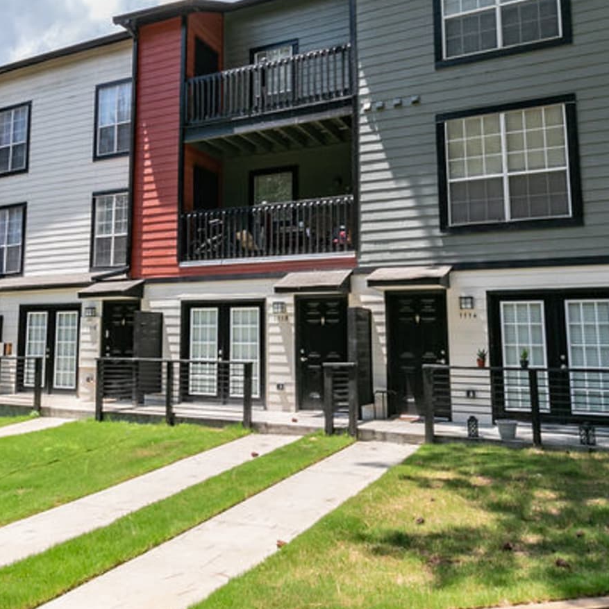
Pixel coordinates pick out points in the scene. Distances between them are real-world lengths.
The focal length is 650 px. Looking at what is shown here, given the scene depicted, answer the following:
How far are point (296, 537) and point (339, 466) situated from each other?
111 inches

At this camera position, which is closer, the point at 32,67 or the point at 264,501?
the point at 264,501

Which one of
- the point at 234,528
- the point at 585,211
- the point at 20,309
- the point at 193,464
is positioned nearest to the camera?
the point at 234,528

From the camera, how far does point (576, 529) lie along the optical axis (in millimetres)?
6113

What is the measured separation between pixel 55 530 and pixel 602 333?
8.94 meters

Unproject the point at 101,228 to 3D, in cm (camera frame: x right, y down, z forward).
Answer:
(-519, -193, 1594)

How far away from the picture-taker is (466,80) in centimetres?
1218

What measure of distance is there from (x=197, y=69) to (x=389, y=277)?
7321mm

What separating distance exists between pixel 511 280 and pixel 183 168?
25.0 feet

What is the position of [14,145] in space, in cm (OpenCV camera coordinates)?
(-840, -459, 1755)

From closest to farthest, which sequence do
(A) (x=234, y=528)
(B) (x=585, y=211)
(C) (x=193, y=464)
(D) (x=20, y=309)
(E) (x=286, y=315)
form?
(A) (x=234, y=528) < (C) (x=193, y=464) < (B) (x=585, y=211) < (E) (x=286, y=315) < (D) (x=20, y=309)

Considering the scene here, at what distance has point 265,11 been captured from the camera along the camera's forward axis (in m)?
15.3

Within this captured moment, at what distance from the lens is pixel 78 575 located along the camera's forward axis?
5034 mm

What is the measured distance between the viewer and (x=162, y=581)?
5.03 m

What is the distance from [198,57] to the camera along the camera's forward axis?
15.1m

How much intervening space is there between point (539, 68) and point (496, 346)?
499 centimetres

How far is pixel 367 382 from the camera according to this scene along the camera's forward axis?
12.1 meters

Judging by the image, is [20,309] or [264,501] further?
[20,309]

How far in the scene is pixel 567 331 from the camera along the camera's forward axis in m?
11.4

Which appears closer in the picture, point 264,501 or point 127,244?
point 264,501

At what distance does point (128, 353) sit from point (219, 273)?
322 cm

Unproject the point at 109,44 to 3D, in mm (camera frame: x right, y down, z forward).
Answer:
(-5103, -6806, 15897)

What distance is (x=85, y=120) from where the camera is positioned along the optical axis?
16.3 meters
